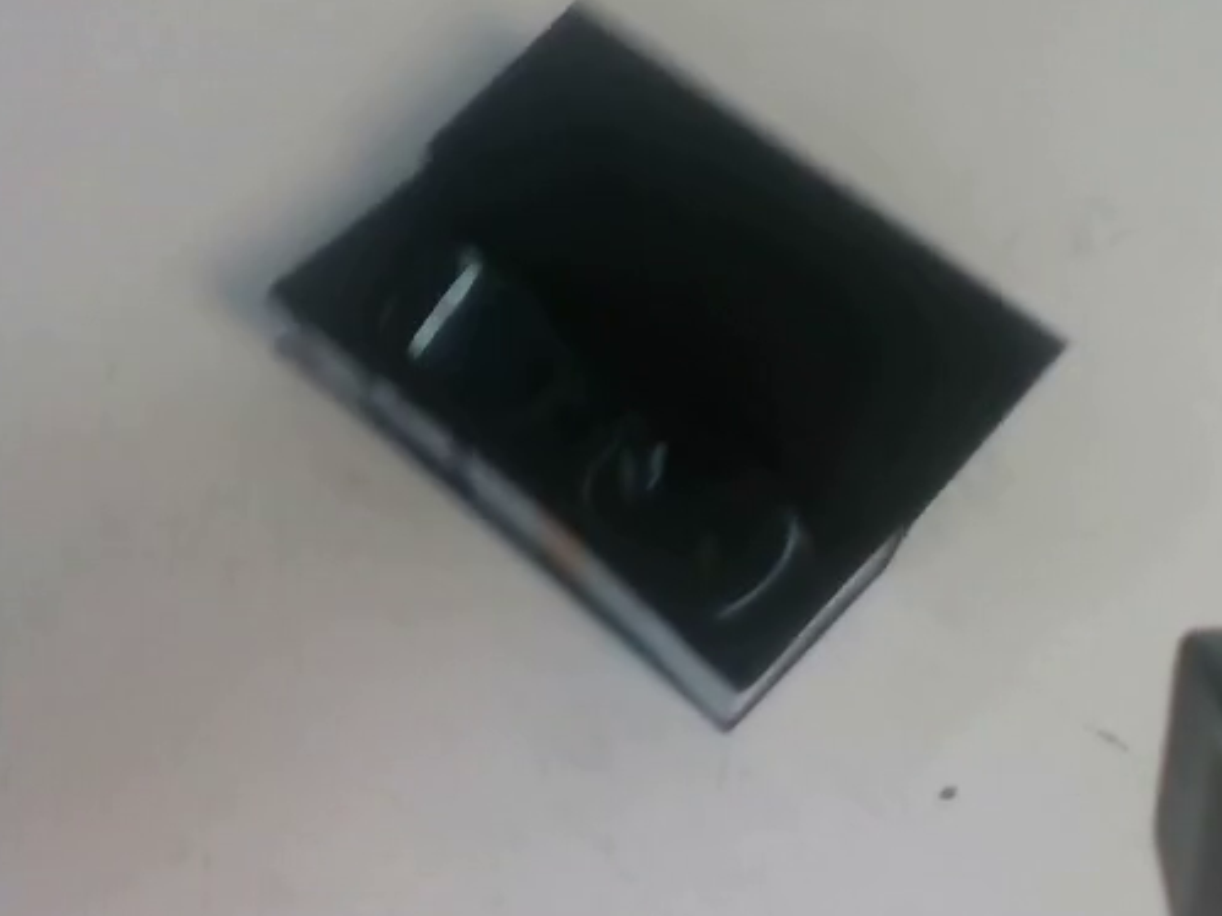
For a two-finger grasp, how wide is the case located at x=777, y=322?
About 16.4 cm.
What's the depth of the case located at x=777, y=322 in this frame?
Looks like 38.3 cm.
